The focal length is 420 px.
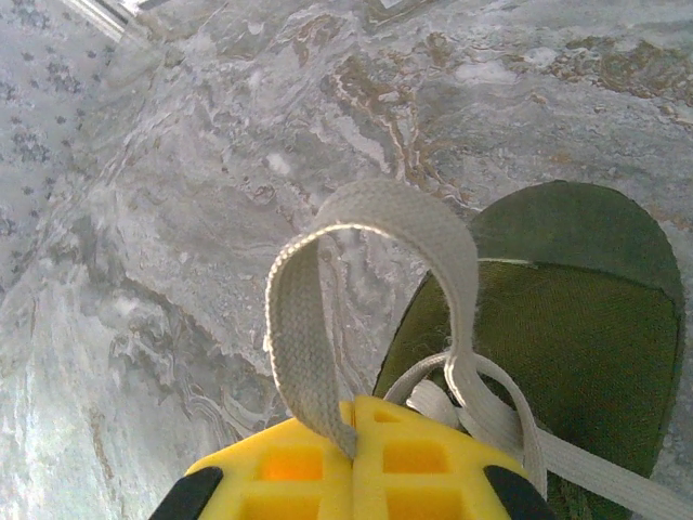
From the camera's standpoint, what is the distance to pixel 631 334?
13.4cm

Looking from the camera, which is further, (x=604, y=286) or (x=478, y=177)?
(x=478, y=177)

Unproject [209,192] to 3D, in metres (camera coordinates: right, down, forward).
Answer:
(-0.119, -0.059, 0.363)

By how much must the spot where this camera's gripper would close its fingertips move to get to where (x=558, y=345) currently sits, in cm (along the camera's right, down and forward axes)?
(7.1, -0.7, 5.0)

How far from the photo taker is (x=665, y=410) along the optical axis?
130 mm

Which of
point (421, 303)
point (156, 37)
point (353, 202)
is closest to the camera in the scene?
point (353, 202)

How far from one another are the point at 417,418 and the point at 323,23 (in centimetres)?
35.5

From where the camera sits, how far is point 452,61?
0.261m

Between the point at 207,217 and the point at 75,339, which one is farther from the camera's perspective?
the point at 75,339

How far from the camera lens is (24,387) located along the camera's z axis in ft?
1.436

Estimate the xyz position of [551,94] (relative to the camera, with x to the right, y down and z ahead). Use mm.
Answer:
(106, -86, 218)

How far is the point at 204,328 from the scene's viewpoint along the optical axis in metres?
0.310

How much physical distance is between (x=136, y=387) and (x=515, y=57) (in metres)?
0.352

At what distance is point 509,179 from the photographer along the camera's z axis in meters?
0.216

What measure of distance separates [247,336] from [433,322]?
0.156 m

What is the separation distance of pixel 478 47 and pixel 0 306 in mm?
639

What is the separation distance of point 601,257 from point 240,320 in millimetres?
222

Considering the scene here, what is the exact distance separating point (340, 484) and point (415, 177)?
0.210m

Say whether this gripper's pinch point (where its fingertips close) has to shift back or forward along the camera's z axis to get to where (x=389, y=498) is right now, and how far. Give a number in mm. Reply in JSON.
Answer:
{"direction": "back", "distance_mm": 36}

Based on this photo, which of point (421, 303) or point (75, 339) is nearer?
point (421, 303)

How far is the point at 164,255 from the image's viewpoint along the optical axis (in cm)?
37.2

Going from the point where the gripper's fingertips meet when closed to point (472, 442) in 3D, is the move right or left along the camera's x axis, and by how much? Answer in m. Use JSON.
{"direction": "right", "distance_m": 0.020}

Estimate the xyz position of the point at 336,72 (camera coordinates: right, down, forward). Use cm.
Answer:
(-0.9, -14.3, 32.0)

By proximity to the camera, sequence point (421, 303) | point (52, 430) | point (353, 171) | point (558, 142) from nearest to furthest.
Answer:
point (421, 303), point (558, 142), point (353, 171), point (52, 430)

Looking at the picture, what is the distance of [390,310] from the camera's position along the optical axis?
0.230 metres

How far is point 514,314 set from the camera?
0.154 metres

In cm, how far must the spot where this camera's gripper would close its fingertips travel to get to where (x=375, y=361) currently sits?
13.4
